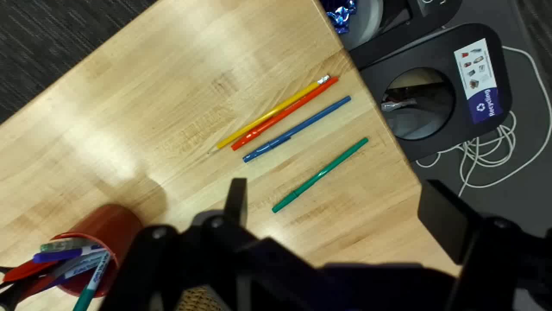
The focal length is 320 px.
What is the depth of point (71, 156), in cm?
41.1
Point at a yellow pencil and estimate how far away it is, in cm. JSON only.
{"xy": [313, 85], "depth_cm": 37.2}
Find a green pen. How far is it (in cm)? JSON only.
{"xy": [351, 150], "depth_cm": 39.4}
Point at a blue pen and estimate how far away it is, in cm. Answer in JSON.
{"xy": [277, 141], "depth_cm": 39.4}
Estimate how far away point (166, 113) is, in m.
0.39
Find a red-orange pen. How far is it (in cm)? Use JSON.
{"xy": [255, 132], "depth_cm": 39.0}
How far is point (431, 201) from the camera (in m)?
0.15
